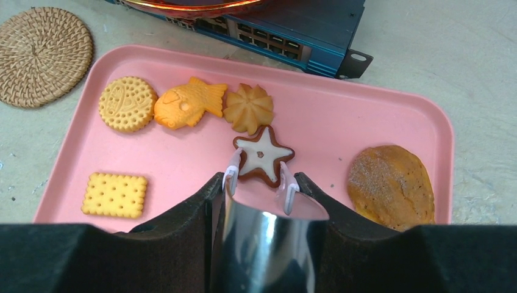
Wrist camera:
left or right: which way must the round cookie @ (128, 96) shift to be centred horizontally in the frame?

right

So the gripper opens to 2 cm. Is the rectangular cracker narrow enough for it?

no

Please say whether the pink tray @ (339, 117) appears left or right of the rectangular cracker in the photo.

right

With the pink tray @ (339, 117) as the fixed target, is the rectangular cracker moved down or up in the image?

up

